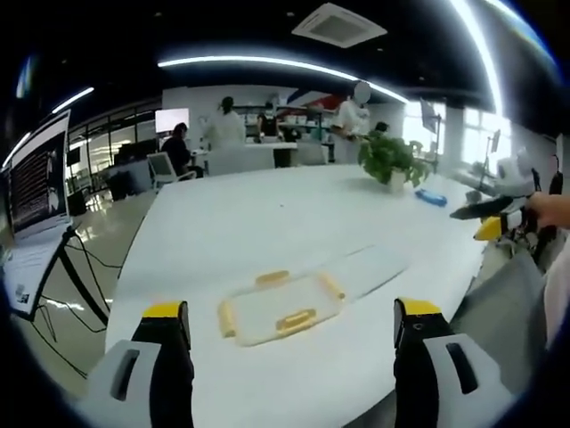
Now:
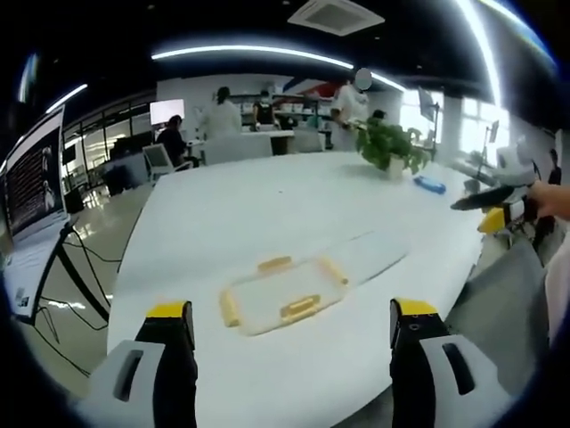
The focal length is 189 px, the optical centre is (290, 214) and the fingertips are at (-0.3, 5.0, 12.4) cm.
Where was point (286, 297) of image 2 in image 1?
[282, 310]
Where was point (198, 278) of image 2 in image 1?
[198, 288]
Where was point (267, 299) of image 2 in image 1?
[264, 311]
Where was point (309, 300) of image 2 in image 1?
[304, 313]
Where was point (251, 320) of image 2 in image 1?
[247, 331]
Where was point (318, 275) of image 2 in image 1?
[315, 290]
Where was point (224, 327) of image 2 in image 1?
[221, 338]
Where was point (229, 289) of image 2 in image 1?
[227, 300]
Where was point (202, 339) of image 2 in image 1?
[199, 347]
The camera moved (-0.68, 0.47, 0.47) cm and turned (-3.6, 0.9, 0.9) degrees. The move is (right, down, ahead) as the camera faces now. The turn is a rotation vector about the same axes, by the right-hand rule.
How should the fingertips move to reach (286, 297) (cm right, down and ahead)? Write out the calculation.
Match in image 1: (282, 310)
Lens distortion: small
With the camera's turn undone = (282, 310) rotated by (3.6, -0.9, -0.9) degrees = (281, 296)
Parallax in x = 281 − 286 = -5 px, too small to triangulate
Depth by eye ≈ 27.7 cm
Right of the camera ≈ -0.7 cm
Down from the camera ≈ 13.1 cm
Offset = (right, down, depth) − fingertips = (-0.7, 13.1, 27.7) − (-0.3, 5.0, 12.4) = (-0.4, 8.1, 15.3) cm
Between the fingers? no
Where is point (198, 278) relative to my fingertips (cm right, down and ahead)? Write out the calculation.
Match in image 1: (198, 288)
Lens distortion: too large to triangulate
Depth by eye ≈ 30.1 cm
Right of the camera ≈ -16.9 cm
Down from the camera ≈ 11.7 cm
Offset = (right, down, depth) − fingertips = (-16.9, 11.7, 30.1) − (-0.3, 5.0, 12.4) = (-16.6, 6.7, 17.7) cm
Between the fingers? no
